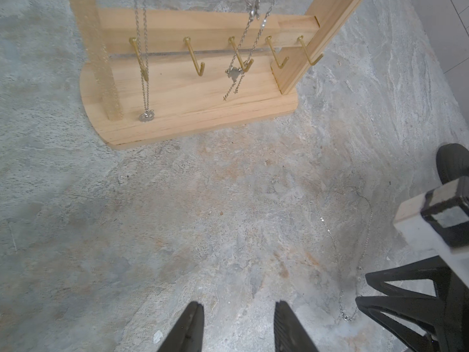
the free brass hook at x=300, y=38 offset from the gripper tips along pointing direction ... 7.5 inches
lateral move to align with the free brass hook at x=300, y=38 ... 2.4 inches to the right
Up/down to aim the jaws at the free brass hook at x=300, y=38 (camera frame) ... up
